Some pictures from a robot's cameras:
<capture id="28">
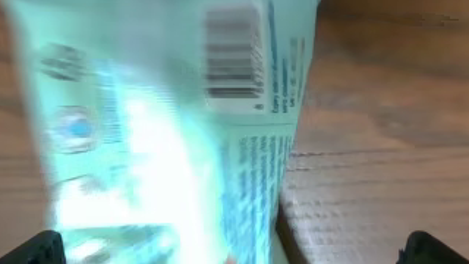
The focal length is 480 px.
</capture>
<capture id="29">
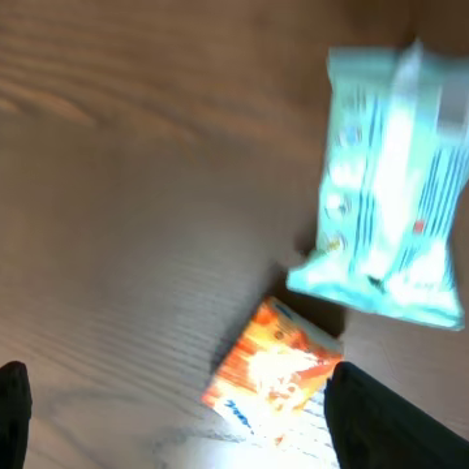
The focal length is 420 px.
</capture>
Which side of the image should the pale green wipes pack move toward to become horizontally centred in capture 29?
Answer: Left.
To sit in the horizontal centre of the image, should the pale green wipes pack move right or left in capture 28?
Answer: Right.
